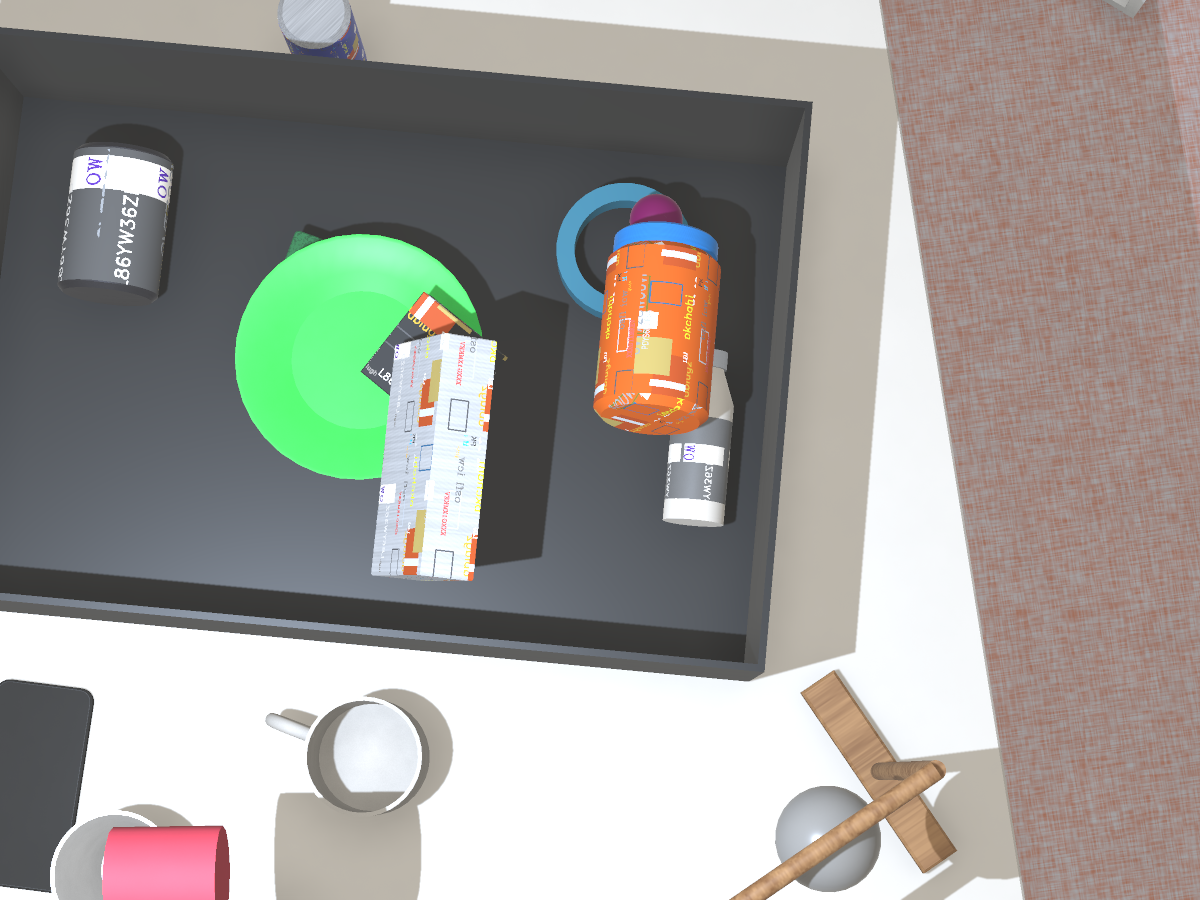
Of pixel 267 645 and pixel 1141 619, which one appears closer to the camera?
pixel 267 645

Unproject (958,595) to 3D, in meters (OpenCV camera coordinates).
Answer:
(0.269, 0.109, 1.828)

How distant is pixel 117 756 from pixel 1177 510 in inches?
49.71

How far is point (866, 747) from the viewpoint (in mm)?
1801

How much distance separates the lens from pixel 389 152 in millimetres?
1869

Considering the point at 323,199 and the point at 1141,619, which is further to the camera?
the point at 1141,619

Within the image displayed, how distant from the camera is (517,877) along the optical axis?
1.80 m

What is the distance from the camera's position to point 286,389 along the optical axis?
180.5 cm

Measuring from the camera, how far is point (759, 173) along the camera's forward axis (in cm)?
186.8

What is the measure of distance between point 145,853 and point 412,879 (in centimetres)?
44.9

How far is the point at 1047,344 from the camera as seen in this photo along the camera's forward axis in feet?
8.59

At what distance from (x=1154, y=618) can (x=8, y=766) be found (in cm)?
129.0

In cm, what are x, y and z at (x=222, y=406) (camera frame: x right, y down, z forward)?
(-28.6, -3.3, 184.3)

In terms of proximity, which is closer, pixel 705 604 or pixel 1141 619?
pixel 705 604

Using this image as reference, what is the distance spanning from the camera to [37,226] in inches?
73.27

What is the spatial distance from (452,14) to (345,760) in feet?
1.90

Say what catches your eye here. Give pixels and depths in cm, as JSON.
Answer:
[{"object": "can", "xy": [115, 224], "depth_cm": 178.7}, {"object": "plate", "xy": [329, 346], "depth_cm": 181.3}]

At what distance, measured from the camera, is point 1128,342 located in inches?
103.14
